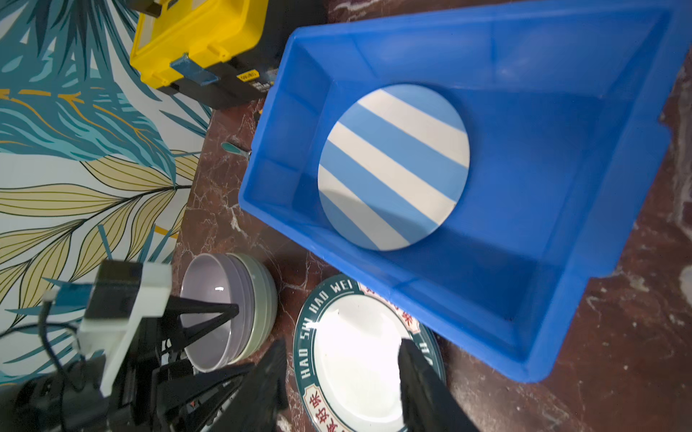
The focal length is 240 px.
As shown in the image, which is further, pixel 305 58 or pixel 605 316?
pixel 305 58

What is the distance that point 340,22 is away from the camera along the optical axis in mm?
427

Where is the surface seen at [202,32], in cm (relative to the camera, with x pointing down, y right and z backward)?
(-23.1, -19.0, -33.5)

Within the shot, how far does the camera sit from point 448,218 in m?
0.278

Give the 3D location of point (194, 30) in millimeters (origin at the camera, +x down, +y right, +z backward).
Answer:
(-234, -202, -337)

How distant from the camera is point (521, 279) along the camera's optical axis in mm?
235

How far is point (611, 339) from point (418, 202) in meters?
0.194

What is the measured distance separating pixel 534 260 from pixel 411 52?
23.7 centimetres

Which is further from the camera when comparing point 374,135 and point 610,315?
point 374,135

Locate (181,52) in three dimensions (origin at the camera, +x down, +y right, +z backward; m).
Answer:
(-0.237, -0.252, -0.387)

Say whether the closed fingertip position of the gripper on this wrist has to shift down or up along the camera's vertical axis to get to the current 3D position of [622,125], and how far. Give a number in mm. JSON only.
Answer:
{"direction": "up", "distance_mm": 101}

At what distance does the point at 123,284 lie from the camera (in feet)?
0.562

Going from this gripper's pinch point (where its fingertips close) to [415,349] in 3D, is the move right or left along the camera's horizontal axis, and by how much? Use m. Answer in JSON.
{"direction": "right", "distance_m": 0.027}

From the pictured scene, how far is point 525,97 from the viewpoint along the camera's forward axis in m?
0.255

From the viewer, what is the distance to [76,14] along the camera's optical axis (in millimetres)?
471

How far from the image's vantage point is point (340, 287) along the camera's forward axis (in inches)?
12.91

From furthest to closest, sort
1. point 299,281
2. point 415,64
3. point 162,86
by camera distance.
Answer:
point 162,86
point 299,281
point 415,64

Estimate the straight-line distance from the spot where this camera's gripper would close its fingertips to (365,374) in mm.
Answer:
263

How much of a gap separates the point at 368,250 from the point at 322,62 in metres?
0.269

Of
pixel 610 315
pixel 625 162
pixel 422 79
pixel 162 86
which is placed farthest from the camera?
pixel 162 86

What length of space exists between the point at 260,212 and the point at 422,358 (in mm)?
279

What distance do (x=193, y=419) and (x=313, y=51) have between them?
417 millimetres

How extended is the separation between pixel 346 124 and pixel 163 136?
54.3cm

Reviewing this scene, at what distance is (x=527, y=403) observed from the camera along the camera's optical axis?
8.91 inches

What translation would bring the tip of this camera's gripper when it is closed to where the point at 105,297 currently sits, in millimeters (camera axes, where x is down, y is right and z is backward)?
(5, -161, -73)

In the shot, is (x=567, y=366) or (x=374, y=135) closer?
(x=567, y=366)

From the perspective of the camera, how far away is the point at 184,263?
1.979 ft
